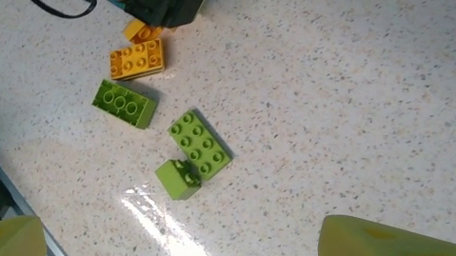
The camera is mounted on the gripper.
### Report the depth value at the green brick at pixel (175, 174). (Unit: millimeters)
The camera sees the green brick at pixel (175, 174) at a depth of 332 mm.

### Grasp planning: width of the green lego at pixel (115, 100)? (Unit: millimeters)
A gripper closing on the green lego at pixel (115, 100) needs an opening of about 31 mm.

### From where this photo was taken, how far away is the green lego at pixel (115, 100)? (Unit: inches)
The green lego at pixel (115, 100) appears at a camera distance of 15.4 in.

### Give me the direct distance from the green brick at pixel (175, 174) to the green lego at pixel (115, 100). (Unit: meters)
Measured in 3D, the distance from the green brick at pixel (175, 174) to the green lego at pixel (115, 100) is 0.108 m.

